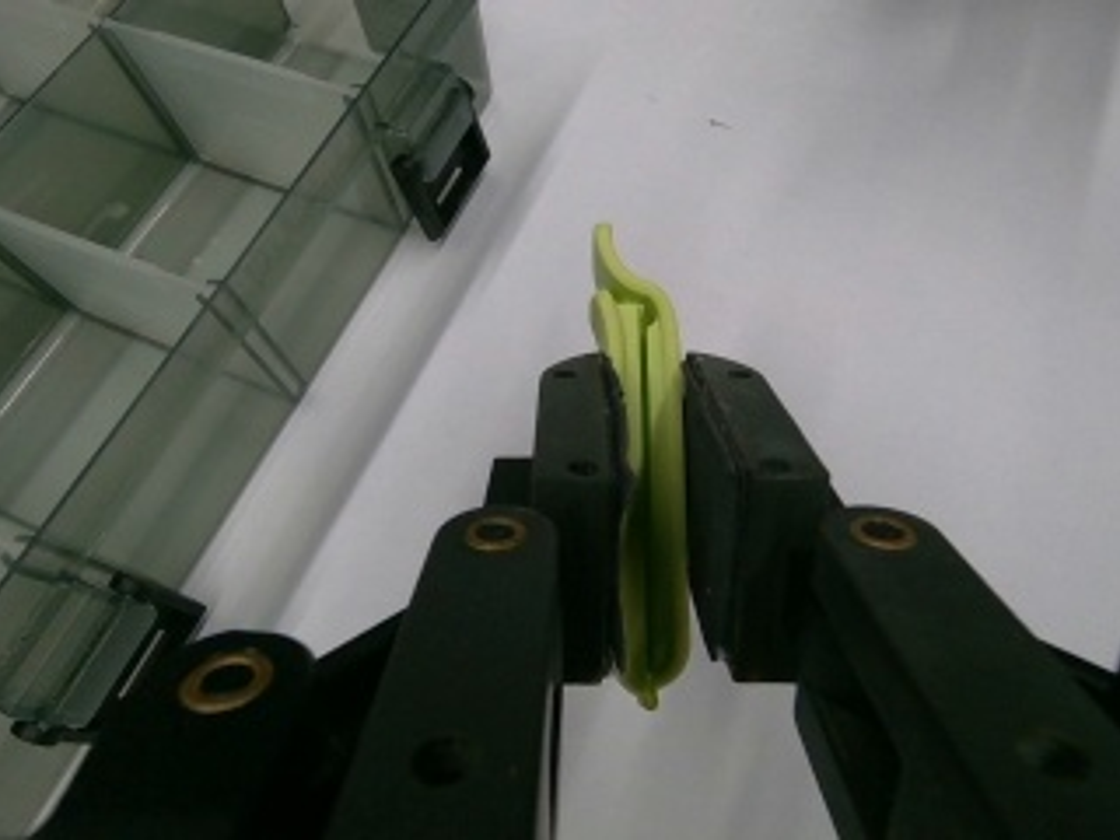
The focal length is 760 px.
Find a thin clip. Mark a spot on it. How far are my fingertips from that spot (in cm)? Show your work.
Where the fingertips would meet: at (662, 433), depth ≈ 11.2 cm
Thin clip: at (649, 474), depth ≈ 9.4 cm
Forward = object depth − fingertip depth = 9.4 − 11.2 = -1.8 cm
Right of the fingertips ≈ -0.3 cm
Down from the fingertips ≈ 0.5 cm
Distance = √(forward² + right² + down²) = √((-1.8)² + (-0.3)² + 0.5²) = 1.9 cm
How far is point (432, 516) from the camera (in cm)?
15.4
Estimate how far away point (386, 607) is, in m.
0.15
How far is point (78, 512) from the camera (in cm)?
11.6
